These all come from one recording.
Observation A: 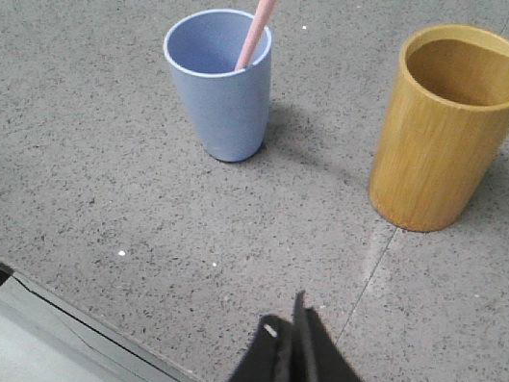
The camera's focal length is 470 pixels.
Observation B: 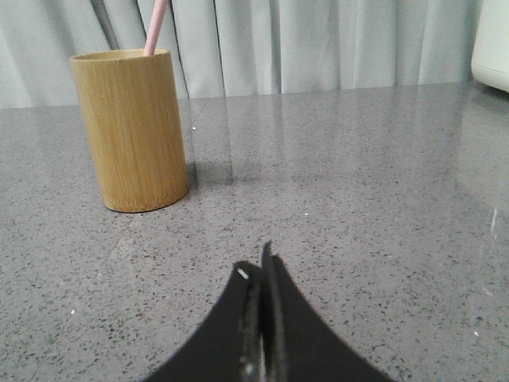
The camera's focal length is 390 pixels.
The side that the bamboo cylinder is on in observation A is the right.
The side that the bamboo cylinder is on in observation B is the left.
